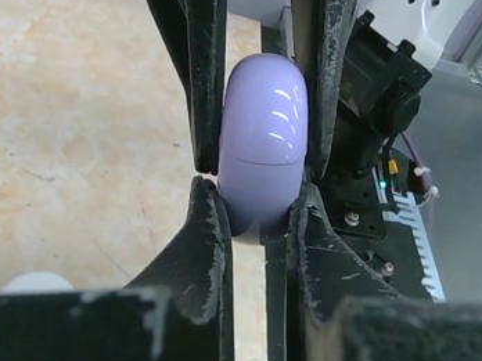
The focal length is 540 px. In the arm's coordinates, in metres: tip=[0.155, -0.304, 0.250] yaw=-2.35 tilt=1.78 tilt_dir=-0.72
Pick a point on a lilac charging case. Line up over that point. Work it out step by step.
Lilac charging case: at (262, 155)
Spot straight below the gripper: (265, 194)
Gap right in the picture ≈ -0.008 m
Gap up in the picture ≈ -0.016 m (as if seen from straight overhead; perspective puts the point's pixel above the landing spot)
Picture right, in the arm's axes = (cos(yaw), sin(yaw)) = (cos(-2.35), sin(-2.35)) = (-0.703, -0.711)
Picture up, in the arm's axes = (-sin(yaw), cos(yaw)) = (0.711, -0.703)
Move = gap right * picture right + gap up * picture up = -0.008 * (-0.703, -0.711) + (-0.016) * (0.711, -0.703) = (-0.006, 0.017) m
New position = tip + move = (0.155, -0.304) + (-0.006, 0.017) = (0.149, -0.287) m
Length of the move = sqrt((-0.006)^2 + 0.017^2) = 0.018 m
Lined up already (within 0.02 m)? 0.018 < 0.02, so yes
